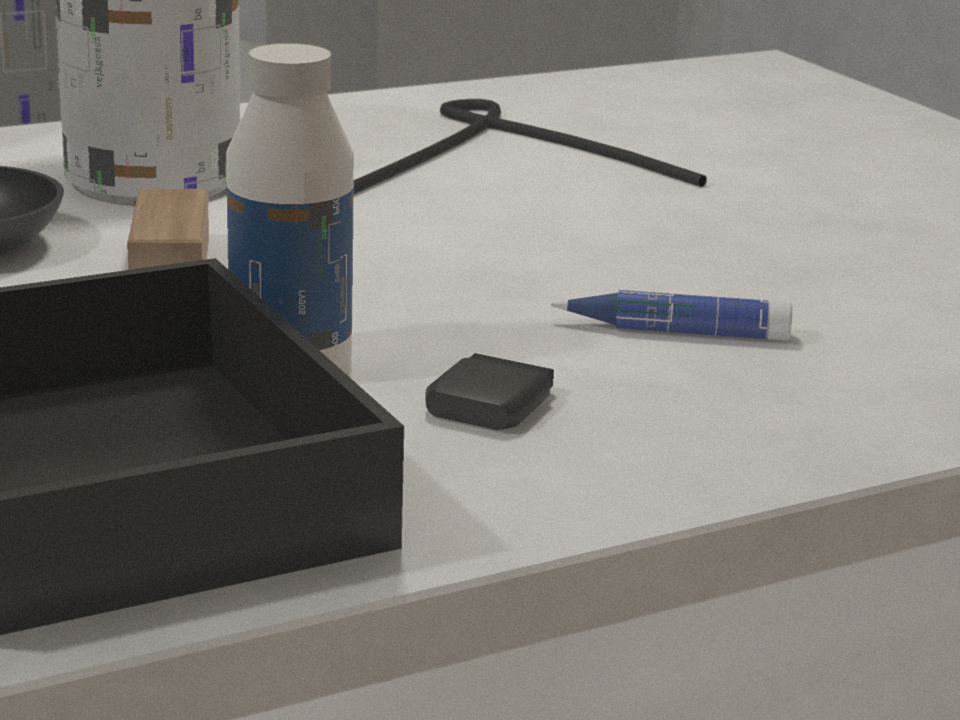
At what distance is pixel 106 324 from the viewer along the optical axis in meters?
0.726

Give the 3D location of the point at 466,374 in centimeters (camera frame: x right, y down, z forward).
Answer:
(-0.5, 0.5, 72.7)

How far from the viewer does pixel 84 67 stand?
912mm

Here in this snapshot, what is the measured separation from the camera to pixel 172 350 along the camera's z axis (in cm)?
74.3

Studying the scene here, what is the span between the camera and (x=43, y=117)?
3118 millimetres

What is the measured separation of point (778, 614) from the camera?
205.3cm

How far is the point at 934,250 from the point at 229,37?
353mm

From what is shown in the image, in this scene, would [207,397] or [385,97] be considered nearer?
[207,397]

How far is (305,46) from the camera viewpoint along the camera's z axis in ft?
2.372

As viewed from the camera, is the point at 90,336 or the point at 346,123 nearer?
the point at 90,336

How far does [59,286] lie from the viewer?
71.1 centimetres

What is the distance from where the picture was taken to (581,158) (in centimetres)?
103.5

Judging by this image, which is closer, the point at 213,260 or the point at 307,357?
the point at 307,357

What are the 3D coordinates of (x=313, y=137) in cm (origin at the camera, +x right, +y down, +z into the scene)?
(-6.1, -8.2, 70.8)

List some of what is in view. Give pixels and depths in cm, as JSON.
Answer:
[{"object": "bottle", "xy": [294, 197], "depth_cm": 70.9}, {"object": "block", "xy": [168, 227], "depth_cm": 82.9}]

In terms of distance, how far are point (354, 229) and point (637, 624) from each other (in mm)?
1182

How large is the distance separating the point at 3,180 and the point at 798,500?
429 millimetres

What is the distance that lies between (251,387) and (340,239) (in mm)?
66
